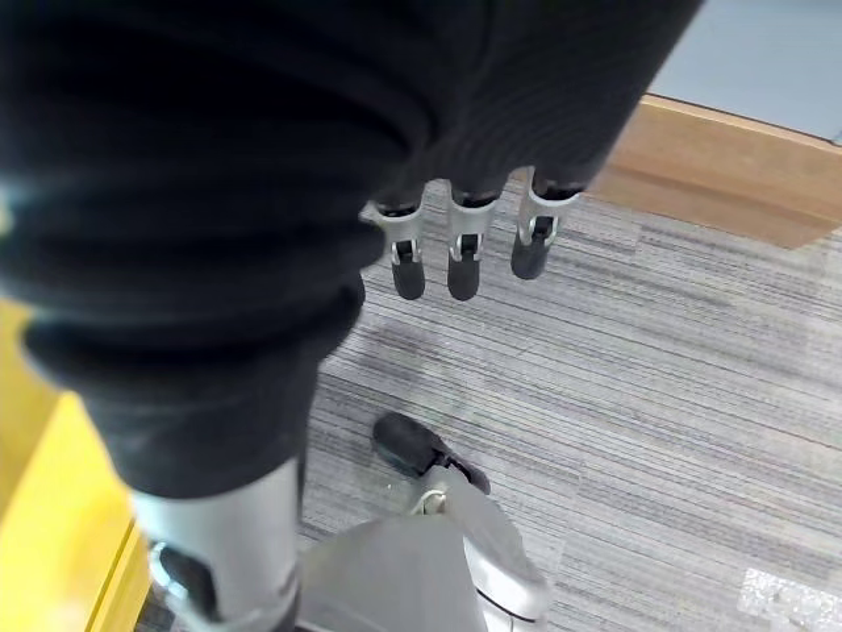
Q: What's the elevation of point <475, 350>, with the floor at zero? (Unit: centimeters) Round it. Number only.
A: 0
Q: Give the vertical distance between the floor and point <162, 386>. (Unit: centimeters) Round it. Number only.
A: 59
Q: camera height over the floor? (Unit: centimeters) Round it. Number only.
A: 64
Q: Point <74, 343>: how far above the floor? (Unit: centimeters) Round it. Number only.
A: 59
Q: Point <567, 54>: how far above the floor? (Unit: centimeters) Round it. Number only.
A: 59
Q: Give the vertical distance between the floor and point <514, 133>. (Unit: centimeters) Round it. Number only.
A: 57
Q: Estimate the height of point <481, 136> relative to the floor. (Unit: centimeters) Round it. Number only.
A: 57
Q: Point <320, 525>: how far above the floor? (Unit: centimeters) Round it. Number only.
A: 0
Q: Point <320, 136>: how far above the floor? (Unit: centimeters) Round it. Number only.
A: 60
